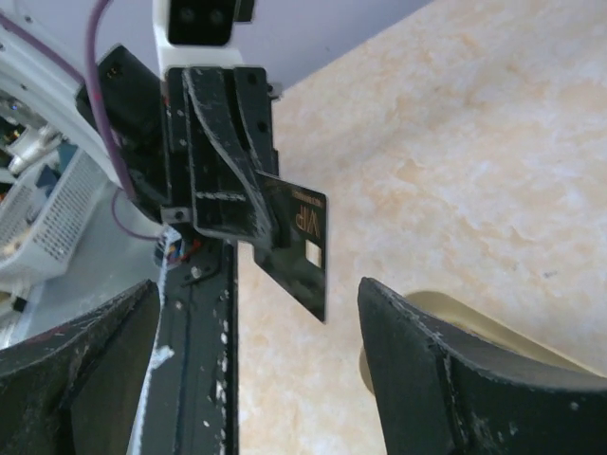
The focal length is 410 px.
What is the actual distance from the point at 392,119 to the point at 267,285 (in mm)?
272

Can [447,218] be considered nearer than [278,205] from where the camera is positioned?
No

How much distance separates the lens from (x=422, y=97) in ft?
1.80

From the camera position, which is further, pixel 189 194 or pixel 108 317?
pixel 189 194

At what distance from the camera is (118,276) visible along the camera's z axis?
66.9 centimetres

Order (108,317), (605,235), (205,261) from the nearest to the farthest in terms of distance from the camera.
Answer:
(108,317), (605,235), (205,261)

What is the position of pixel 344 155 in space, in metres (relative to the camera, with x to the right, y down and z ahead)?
(0.054, -0.096, 0.560)

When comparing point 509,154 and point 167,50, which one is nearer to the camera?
point 167,50

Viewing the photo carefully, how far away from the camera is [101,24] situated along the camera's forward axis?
674 millimetres

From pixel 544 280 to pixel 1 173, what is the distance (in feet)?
11.24

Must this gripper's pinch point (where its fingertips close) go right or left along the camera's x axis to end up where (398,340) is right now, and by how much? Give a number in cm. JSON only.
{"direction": "right", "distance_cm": 4.1}

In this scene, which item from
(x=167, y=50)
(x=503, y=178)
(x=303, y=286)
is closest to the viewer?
(x=303, y=286)

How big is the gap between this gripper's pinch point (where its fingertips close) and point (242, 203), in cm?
8.5

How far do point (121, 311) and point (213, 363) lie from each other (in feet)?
1.27

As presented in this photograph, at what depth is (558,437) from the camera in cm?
5.5

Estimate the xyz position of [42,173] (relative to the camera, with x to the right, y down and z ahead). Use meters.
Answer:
(-0.624, -0.128, 0.925)

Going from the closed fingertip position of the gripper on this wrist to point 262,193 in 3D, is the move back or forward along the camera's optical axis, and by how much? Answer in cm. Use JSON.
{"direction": "forward", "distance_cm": 5.6}

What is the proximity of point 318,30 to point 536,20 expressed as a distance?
1.110 feet

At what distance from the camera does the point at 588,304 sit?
1.054 ft

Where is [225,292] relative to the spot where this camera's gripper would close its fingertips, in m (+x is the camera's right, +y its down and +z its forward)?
(-0.085, 0.062, 0.373)

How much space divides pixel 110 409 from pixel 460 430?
78 millimetres

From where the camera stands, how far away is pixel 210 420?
42.3 cm

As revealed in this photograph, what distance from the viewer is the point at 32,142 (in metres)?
1.24

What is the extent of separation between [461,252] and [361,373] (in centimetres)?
14.5

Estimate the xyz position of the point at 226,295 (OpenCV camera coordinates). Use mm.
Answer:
(-100, 87, 517)

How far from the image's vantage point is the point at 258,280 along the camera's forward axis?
1.663ft

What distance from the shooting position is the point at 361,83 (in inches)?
25.08
